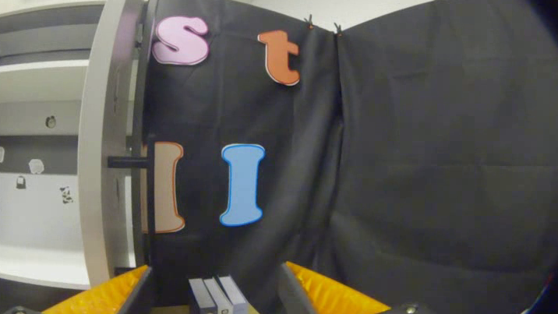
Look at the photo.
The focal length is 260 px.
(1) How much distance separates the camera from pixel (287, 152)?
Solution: 93.9 centimeters
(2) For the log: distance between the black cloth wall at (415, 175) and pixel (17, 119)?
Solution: 123.7 centimeters
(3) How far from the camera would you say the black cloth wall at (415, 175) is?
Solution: 76.7 centimeters
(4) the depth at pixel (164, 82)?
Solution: 69.8 centimeters
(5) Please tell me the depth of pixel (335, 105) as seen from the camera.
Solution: 102.6 centimeters
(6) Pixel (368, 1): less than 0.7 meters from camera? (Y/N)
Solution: N
